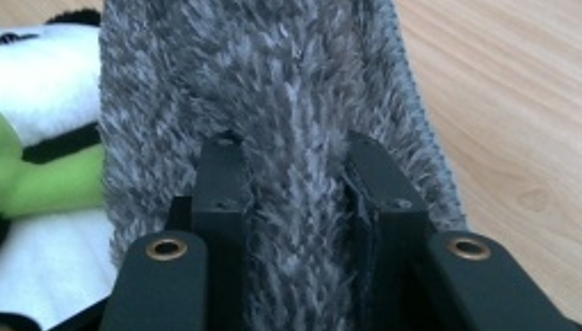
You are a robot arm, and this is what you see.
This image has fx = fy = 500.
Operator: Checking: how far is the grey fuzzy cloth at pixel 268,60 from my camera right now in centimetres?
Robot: Estimated at 9.1 cm.
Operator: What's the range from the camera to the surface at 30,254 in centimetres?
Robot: It's 13.8 cm away.
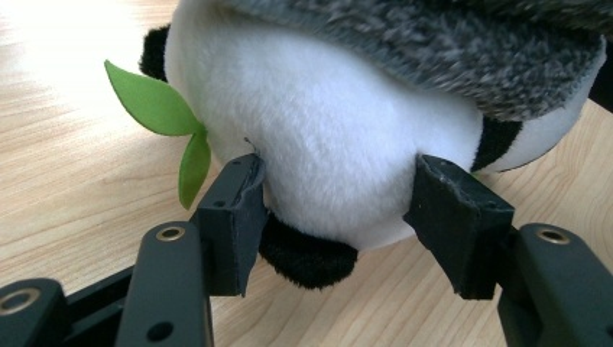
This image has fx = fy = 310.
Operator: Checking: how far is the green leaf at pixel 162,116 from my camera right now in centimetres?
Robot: Estimated at 10.8 cm.
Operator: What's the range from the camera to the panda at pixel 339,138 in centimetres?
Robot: It's 10.3 cm away.
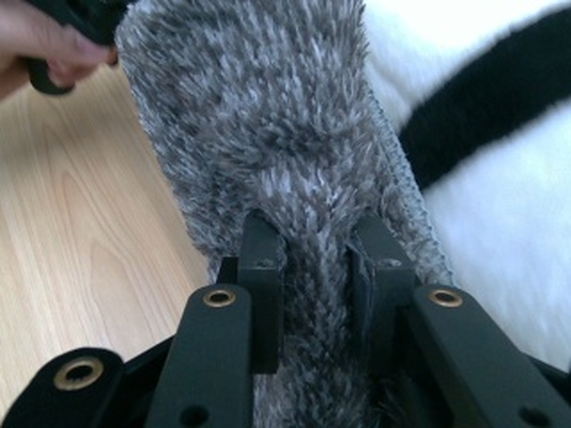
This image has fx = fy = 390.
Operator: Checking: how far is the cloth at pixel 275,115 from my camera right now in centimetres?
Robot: Estimated at 8.3 cm.
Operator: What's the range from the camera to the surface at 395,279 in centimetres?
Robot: It's 7.4 cm away.
